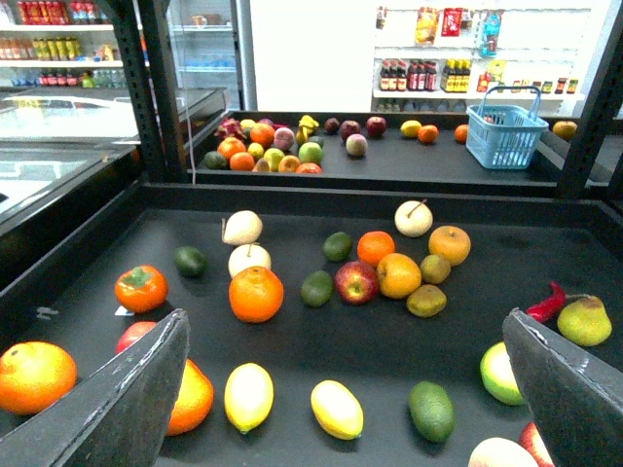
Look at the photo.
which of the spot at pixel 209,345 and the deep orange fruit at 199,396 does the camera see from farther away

The spot at pixel 209,345 sits farther back.

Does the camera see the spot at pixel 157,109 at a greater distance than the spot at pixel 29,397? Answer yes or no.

Yes.

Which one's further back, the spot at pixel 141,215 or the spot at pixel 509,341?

The more distant is the spot at pixel 141,215.

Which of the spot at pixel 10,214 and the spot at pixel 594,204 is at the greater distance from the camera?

That would be the spot at pixel 594,204.

